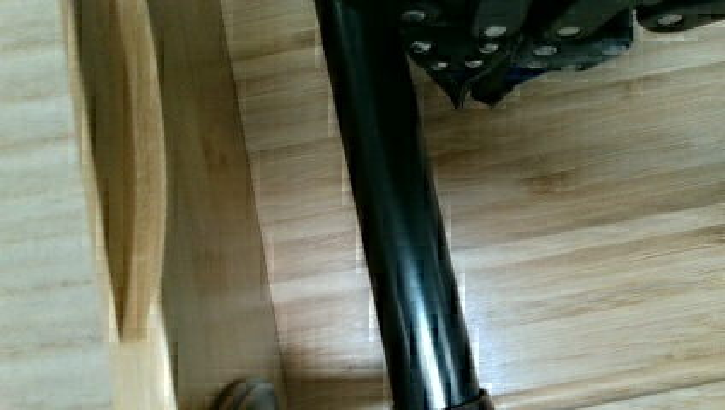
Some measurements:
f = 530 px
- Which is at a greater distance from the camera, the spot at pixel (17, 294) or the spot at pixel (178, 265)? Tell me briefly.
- The spot at pixel (17, 294) is the more distant one.
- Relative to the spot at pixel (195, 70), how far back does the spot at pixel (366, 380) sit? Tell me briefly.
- Close to 2.9 cm.
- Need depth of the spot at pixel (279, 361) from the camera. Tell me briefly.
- Maybe 18.9 cm.
